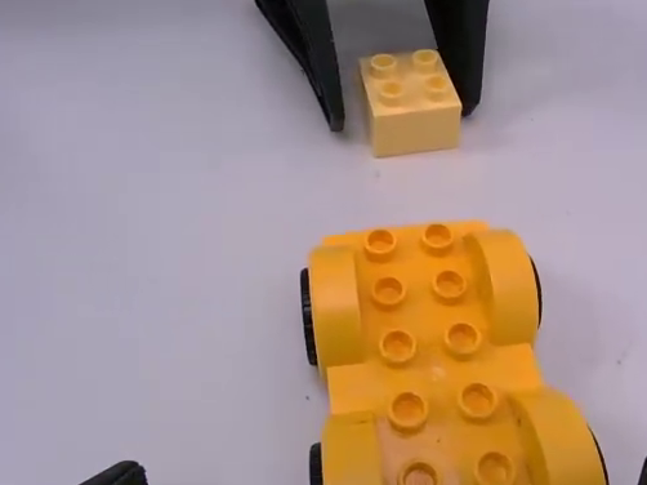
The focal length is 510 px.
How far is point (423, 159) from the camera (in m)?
0.193
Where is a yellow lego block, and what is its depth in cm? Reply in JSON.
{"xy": [414, 103], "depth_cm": 17.8}
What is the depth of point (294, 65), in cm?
22.4
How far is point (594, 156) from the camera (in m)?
0.195
